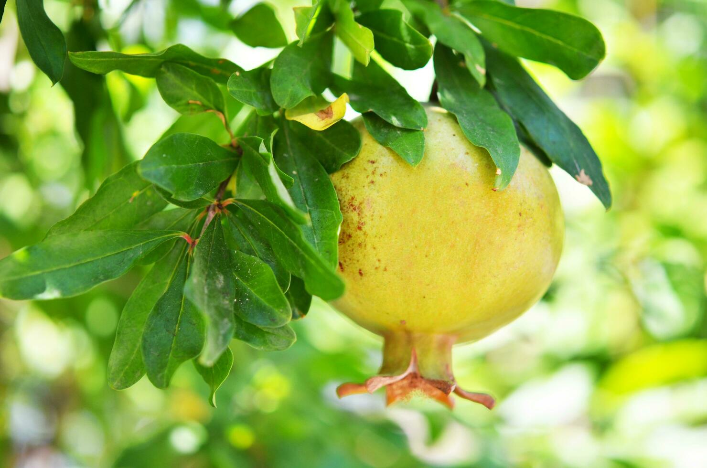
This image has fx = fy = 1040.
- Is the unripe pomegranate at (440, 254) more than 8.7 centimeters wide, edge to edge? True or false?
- false
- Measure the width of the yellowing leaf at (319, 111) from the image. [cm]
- 1.0 centimeters
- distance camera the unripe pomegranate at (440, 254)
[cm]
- 31.2 centimeters
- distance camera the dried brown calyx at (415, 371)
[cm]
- 34.2 centimeters
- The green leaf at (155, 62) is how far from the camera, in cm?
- 31.8 centimeters
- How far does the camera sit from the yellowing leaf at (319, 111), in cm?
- 32.0 centimeters
